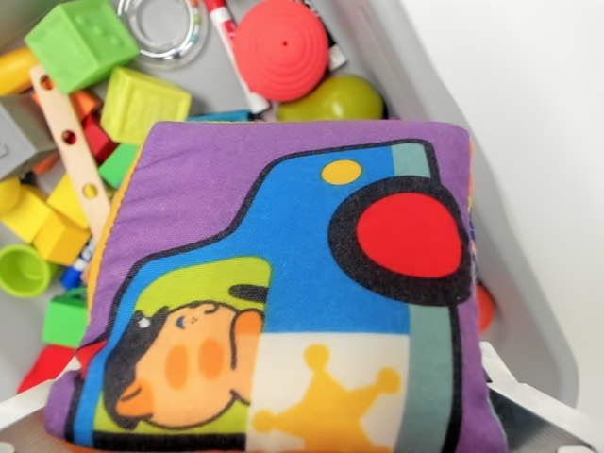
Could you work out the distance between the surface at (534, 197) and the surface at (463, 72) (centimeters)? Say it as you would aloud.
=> Twelve centimetres
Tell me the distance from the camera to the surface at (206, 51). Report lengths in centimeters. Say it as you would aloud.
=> Forty-six centimetres
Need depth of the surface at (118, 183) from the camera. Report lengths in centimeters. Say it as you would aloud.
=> Forty-four centimetres
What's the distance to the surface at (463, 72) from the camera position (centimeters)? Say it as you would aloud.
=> Thirty-seven centimetres
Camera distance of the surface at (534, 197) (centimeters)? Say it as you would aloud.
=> Forty centimetres
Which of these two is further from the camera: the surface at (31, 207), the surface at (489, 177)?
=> The surface at (31, 207)
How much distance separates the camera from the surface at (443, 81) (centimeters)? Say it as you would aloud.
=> Thirty-six centimetres
